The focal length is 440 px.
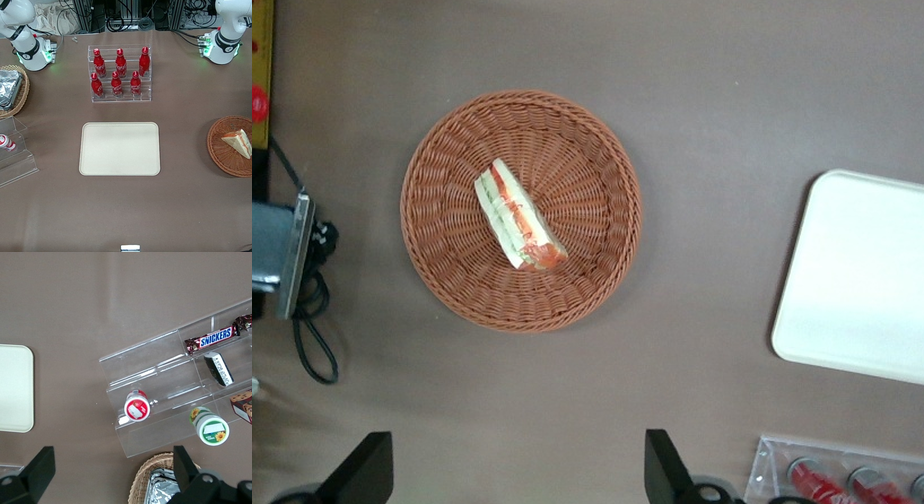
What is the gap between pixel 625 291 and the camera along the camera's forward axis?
606 mm

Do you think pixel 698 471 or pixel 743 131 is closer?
pixel 743 131

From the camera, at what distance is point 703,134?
57.7 cm

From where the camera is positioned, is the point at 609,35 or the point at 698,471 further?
the point at 698,471

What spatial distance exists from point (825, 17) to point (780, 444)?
23.02 inches

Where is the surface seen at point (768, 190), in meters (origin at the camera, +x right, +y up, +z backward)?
(0.241, 0.082, -0.588)

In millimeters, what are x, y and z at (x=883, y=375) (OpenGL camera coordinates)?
(421, -177, -624)

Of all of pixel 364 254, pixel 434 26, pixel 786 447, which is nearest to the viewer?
pixel 434 26

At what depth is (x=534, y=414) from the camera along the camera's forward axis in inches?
24.84

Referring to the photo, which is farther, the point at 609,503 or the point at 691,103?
the point at 609,503

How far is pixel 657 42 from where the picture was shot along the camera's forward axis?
55.9cm

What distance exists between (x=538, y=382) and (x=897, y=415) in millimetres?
525

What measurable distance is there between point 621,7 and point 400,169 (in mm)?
351

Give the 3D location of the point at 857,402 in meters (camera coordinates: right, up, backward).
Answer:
(0.392, -0.218, -0.633)

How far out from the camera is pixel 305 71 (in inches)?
21.92

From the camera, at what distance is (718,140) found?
0.578 m

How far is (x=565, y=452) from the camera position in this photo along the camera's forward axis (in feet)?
2.100

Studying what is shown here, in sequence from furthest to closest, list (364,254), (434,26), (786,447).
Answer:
(786,447) → (364,254) → (434,26)

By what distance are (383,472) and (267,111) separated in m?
0.570

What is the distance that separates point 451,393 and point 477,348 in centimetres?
8.0

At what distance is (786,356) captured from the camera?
615mm

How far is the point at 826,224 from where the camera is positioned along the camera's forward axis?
23.30 inches

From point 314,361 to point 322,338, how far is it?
4.5 cm
